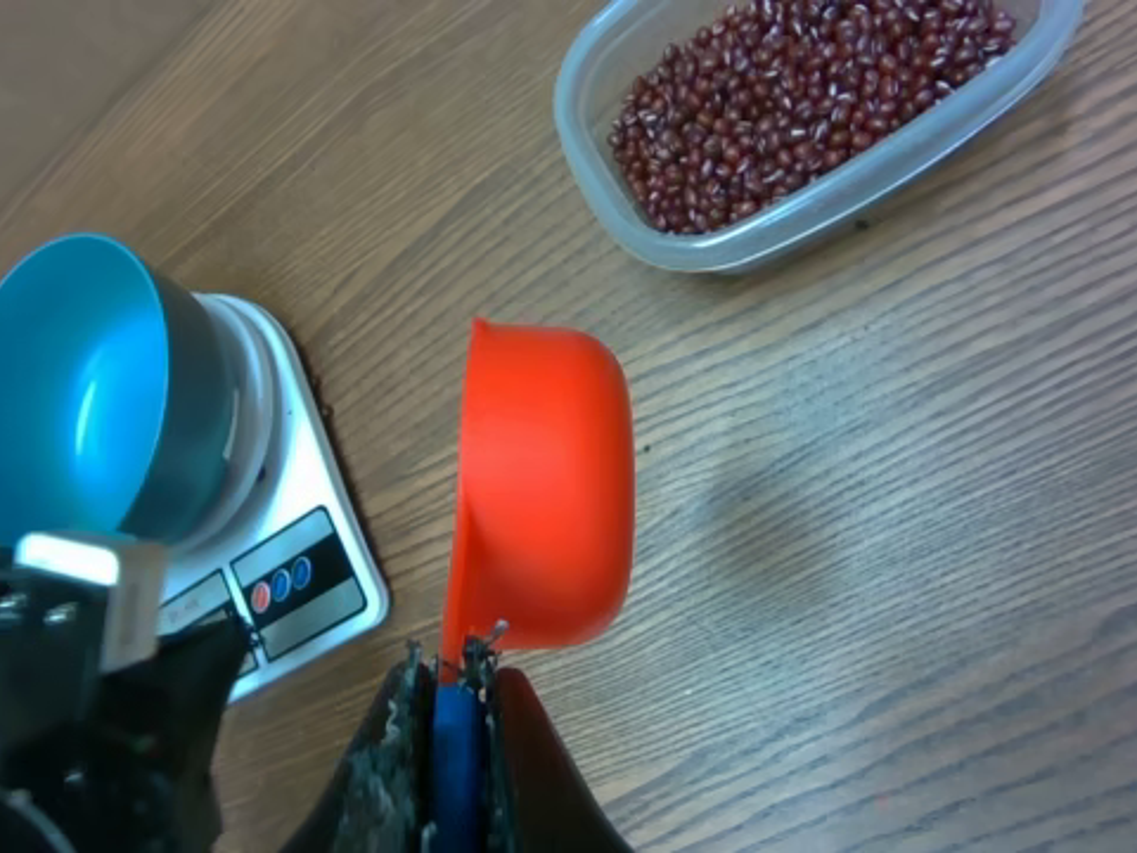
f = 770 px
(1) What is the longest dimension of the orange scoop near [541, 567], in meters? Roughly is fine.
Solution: 0.06m
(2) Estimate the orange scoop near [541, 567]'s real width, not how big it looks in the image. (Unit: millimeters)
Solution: 29mm
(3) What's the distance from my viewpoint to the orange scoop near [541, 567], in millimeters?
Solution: 121mm
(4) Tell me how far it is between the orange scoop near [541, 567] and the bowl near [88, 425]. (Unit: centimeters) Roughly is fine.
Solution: 39cm
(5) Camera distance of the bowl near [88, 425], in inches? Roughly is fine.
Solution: 17in
